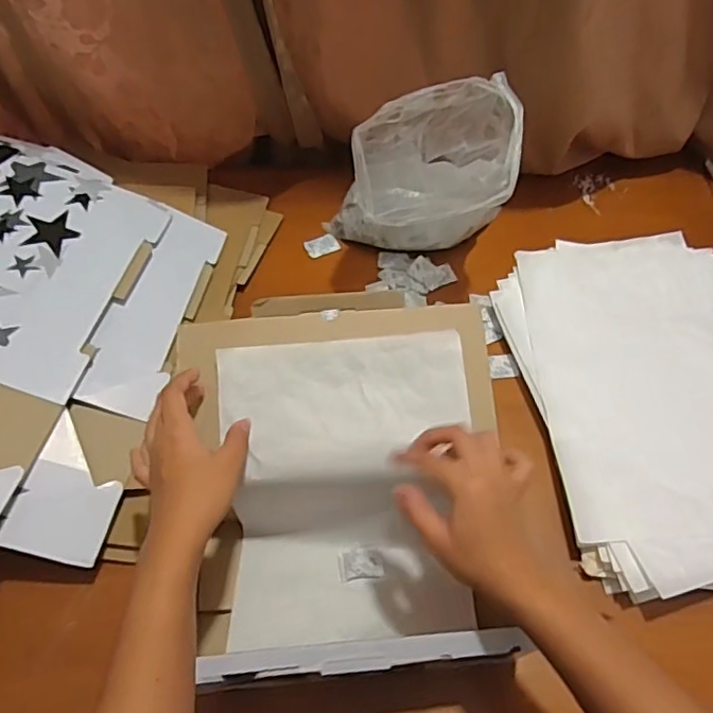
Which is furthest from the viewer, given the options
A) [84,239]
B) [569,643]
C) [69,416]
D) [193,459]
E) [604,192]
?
[604,192]

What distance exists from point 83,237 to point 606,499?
614 mm

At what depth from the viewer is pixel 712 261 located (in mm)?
718

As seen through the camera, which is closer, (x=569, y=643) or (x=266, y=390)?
(x=569, y=643)

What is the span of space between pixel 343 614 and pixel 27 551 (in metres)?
0.286

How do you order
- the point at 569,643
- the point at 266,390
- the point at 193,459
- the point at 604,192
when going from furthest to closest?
the point at 604,192
the point at 266,390
the point at 193,459
the point at 569,643

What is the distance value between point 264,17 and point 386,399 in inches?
16.00

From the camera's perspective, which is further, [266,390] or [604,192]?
[604,192]

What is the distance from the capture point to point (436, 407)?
1.717 ft

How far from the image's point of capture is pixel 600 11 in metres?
0.613

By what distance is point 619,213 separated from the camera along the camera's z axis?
2.649 ft

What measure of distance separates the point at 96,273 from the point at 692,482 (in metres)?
0.650

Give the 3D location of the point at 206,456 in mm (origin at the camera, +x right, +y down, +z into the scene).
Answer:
(-108, 72, 436)

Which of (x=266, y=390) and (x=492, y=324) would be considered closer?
(x=266, y=390)

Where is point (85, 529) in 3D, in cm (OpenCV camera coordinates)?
(-24.9, 15.9, 55.3)

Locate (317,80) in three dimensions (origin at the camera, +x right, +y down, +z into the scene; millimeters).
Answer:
(-46, -332, 723)

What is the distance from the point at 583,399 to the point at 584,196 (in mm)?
338

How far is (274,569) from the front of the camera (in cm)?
56.9

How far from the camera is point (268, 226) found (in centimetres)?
79.4

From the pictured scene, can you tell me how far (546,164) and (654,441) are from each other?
382 millimetres

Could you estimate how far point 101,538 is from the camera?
0.556 metres

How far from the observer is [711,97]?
756mm

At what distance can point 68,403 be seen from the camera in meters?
0.584
